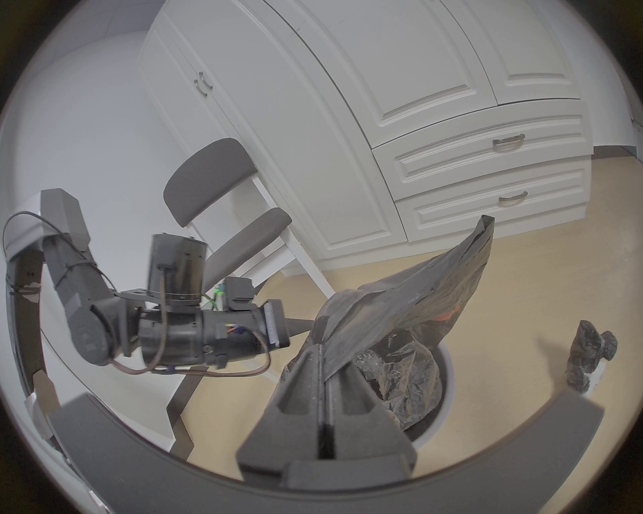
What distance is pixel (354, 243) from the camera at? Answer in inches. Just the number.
28.9
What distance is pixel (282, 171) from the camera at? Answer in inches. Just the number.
24.2
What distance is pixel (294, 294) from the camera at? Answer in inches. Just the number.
36.4
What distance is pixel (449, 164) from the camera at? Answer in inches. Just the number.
15.4
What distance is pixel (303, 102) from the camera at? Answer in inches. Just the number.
16.5
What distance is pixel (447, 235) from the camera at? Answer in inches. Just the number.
21.7
